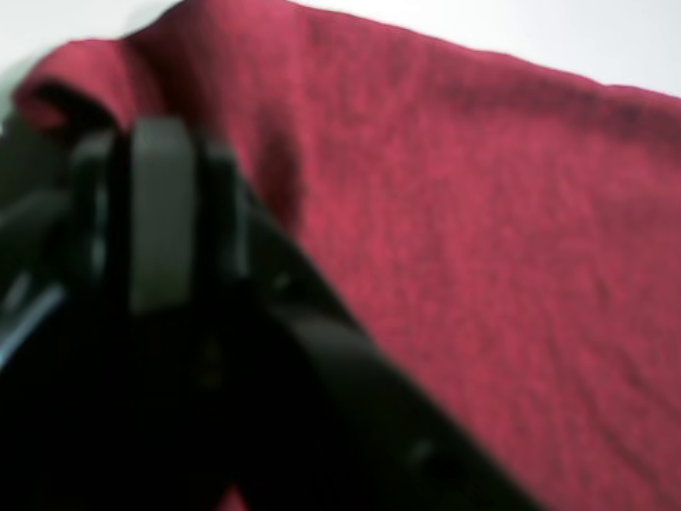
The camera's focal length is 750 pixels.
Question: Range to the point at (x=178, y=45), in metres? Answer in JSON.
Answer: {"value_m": 0.138}

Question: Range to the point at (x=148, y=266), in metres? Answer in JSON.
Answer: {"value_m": 0.095}

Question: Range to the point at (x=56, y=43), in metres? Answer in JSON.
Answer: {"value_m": 0.137}

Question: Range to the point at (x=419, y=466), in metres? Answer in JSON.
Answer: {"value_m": 0.067}

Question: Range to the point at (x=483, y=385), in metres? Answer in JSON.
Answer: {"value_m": 0.173}

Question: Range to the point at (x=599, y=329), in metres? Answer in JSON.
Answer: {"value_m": 0.199}

